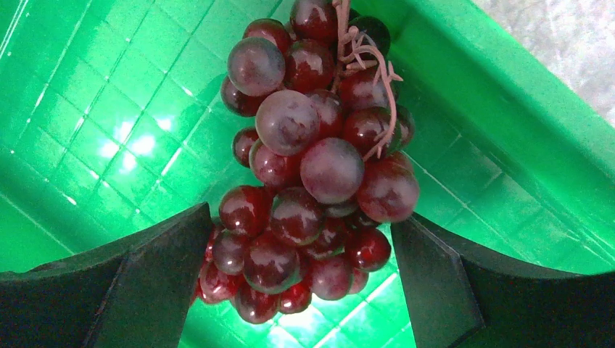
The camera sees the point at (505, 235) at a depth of 0.16 metres.
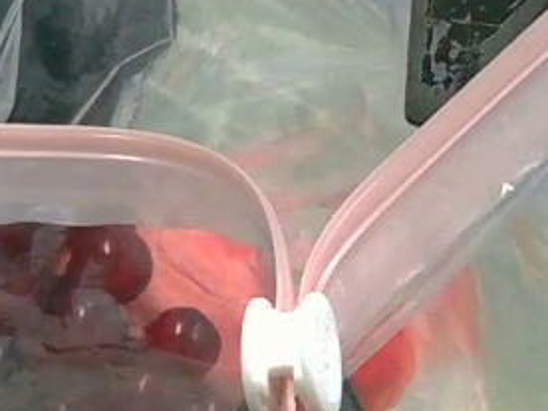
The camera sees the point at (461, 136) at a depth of 0.11 metres.
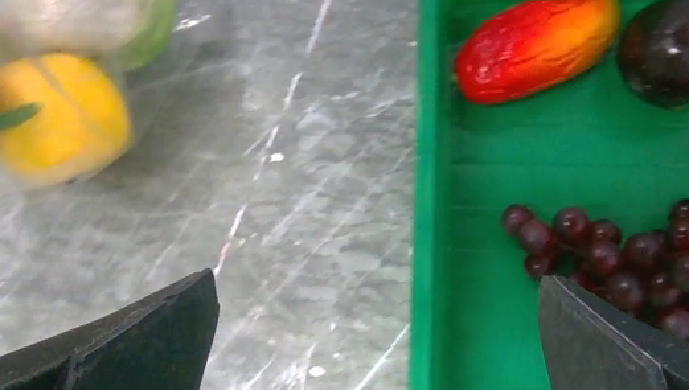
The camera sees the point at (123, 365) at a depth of 0.10 metres.
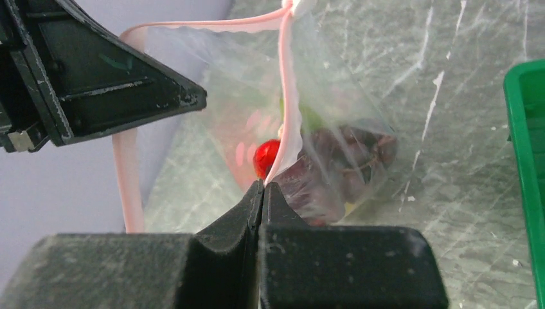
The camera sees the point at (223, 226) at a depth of 0.09 metres.
